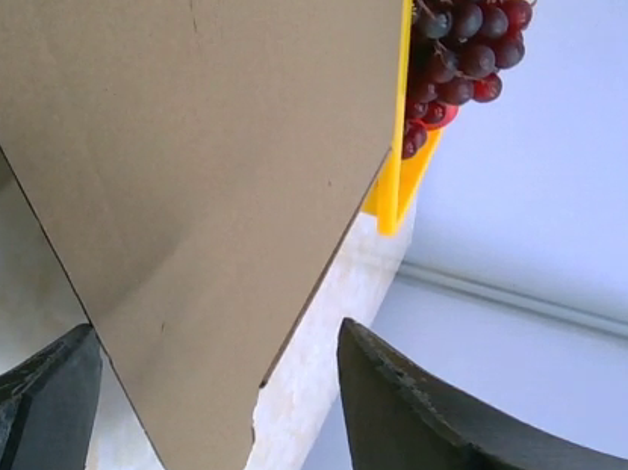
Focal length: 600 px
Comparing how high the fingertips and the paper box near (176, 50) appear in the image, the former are lower.
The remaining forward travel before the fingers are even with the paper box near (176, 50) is 1.8 inches.
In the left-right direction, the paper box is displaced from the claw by 0.4 inches to the left.
